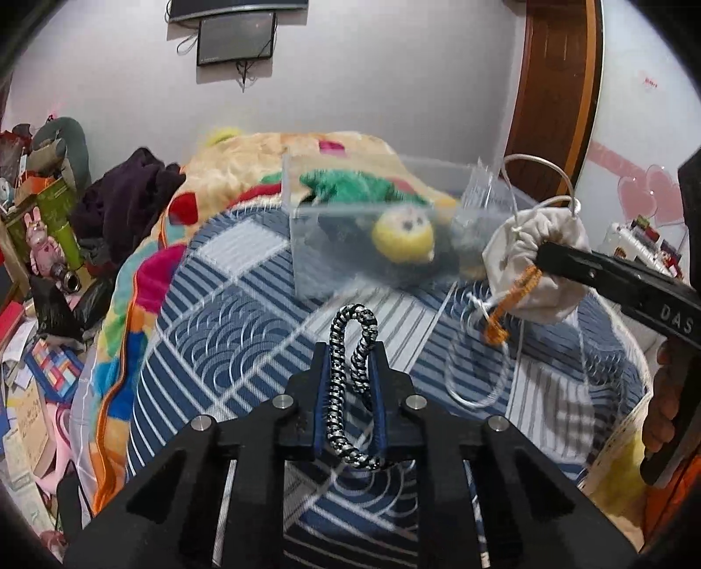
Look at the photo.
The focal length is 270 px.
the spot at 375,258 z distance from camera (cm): 19
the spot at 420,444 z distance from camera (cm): 6
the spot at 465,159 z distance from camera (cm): 191
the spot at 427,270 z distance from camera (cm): 21
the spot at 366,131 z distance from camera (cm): 151
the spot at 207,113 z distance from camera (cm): 109
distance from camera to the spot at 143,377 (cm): 13
